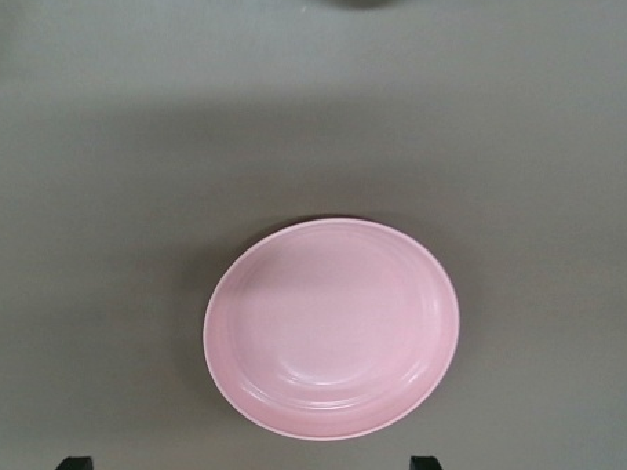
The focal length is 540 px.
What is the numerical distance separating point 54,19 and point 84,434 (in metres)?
0.331

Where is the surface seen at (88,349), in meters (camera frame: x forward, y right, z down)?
(0.418, -0.182, 0.093)

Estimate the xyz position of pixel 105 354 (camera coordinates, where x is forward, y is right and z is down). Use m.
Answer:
(0.422, -0.170, 0.098)

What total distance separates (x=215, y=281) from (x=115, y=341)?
0.097 meters

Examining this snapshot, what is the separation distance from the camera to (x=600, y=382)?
0.486 meters

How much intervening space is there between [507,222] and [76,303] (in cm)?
34.1

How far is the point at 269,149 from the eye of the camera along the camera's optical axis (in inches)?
15.00

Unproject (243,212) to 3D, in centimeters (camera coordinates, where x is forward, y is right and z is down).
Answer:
(39.5, -5.2, -1.6)

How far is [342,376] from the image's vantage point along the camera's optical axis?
452 mm

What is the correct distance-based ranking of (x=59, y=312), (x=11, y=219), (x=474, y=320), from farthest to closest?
1. (x=474, y=320)
2. (x=59, y=312)
3. (x=11, y=219)

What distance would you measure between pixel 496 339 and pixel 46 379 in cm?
38.0

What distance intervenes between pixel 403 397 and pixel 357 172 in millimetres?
195

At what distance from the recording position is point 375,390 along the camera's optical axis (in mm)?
455

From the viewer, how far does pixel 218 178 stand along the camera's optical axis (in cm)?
38.4

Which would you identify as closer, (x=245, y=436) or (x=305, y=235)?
(x=305, y=235)

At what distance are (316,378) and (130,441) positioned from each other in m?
0.175

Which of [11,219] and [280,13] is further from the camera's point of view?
[11,219]

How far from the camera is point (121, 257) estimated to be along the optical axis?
39.5cm

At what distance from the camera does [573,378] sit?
18.96 inches

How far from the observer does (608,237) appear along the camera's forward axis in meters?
0.435

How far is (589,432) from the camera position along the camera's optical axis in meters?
0.506

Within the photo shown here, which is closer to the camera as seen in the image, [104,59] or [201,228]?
[104,59]

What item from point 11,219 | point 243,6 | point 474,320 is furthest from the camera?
point 474,320
